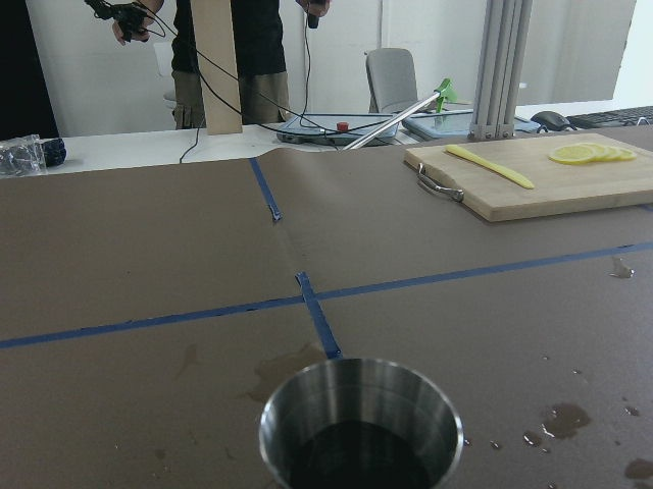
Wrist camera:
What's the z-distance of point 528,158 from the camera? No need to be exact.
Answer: roughly 64 cm
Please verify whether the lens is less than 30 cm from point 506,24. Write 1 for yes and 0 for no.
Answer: 0
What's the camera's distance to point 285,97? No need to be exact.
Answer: roughly 171 cm
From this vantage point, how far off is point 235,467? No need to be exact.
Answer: roughly 24 cm
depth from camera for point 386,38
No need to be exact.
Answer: roughly 254 cm
